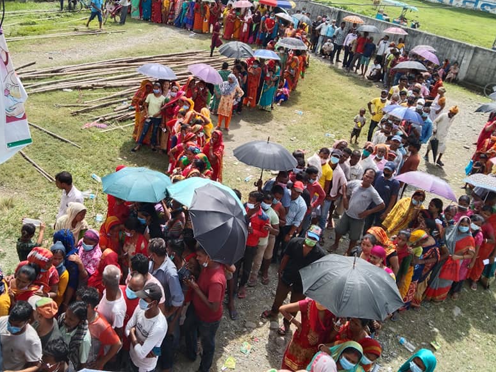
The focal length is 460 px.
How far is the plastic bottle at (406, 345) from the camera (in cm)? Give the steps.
Opposite edges: (398, 337), (414, 351)
Real size ~ 27.7 cm
Size in pixels = sqrt((414 - 398)**2 + (351 - 337)**2) = 21 px
Depth = focal length * real size / size in pixels = 460 * 27.7 / 21 = 606.8 cm
